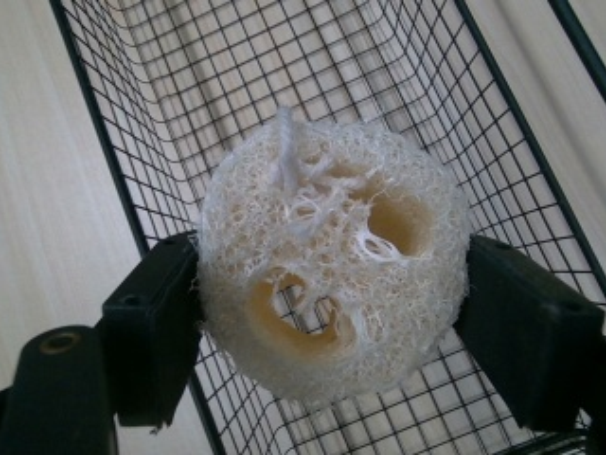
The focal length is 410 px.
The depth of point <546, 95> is 223 mm.
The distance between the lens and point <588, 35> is 225 mm.
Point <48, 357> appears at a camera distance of 59 mm.
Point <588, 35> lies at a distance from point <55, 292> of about 331 mm.
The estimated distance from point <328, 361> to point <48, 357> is 45 mm.
